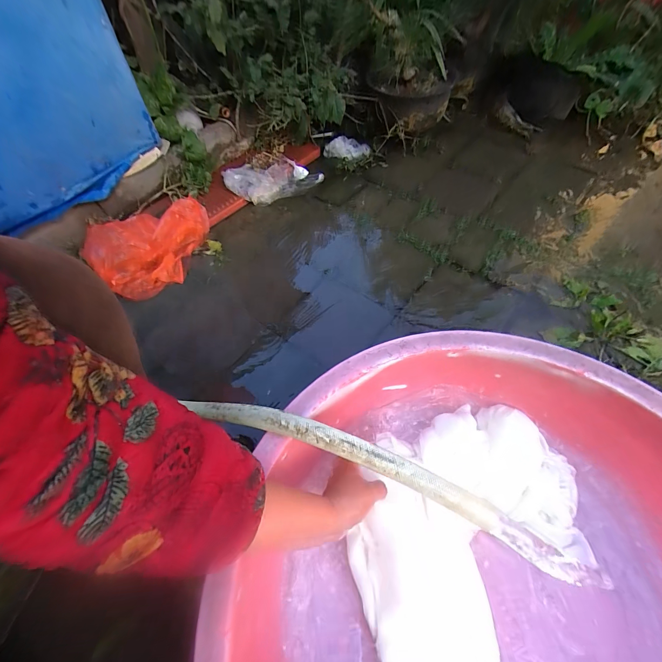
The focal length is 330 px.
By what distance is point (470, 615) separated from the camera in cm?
41.8

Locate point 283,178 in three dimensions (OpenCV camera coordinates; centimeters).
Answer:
(-15.0, -47.9, 103.1)

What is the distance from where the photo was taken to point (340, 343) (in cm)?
70.6

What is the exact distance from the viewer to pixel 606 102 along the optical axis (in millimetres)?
1002

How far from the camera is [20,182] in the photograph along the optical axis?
0.790 m

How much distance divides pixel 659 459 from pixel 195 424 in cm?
57.2

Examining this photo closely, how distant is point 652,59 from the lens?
3.088ft

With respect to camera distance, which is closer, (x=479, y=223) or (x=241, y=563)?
(x=241, y=563)

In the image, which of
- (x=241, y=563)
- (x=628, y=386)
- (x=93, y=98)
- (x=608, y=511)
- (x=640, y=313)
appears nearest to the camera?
(x=241, y=563)

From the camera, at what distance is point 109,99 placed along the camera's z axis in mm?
873

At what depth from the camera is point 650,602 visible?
0.416 meters

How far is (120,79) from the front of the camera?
0.847 m

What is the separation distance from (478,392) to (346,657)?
0.404 m

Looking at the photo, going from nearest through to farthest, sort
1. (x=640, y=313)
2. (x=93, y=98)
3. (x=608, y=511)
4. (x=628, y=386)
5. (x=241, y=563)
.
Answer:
1. (x=241, y=563)
2. (x=628, y=386)
3. (x=608, y=511)
4. (x=640, y=313)
5. (x=93, y=98)

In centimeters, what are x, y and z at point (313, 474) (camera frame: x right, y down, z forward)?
(-2.6, 21.2, 48.4)

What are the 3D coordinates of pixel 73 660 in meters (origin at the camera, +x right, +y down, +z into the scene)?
(-0.345, 0.441, 0.439)

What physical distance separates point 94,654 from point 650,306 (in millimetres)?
1141

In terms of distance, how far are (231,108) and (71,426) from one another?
1.135 m

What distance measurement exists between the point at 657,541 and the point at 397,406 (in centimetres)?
37.7

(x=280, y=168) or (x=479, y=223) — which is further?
(x=280, y=168)

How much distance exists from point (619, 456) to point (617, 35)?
4.257 ft

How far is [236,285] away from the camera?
33.56 inches

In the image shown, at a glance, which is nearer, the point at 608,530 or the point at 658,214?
the point at 608,530
